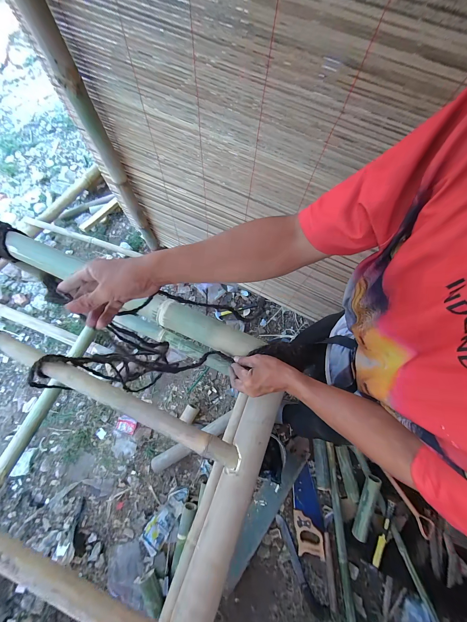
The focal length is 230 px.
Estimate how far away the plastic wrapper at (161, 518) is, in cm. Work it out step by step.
Edges: (185, 487), (147, 551)
Physical span across the line of sight ≈ 36.3 cm
Span in pixels = √((185 − 147)² + (551 − 487)²) = 74 px
Depth = focal length × physical span / span in pixels = 230 × 36.3 / 74 = 112.8 cm
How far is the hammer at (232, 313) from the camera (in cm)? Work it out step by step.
Edges: (214, 315), (256, 308)
Physical span across the line of sight ≈ 25.7 cm
Span in pixels = √((256 − 214)² + (315 − 308)²) = 43 px
Depth = focal length × physical span / span in pixels = 230 × 25.7 / 43 = 137.5 cm
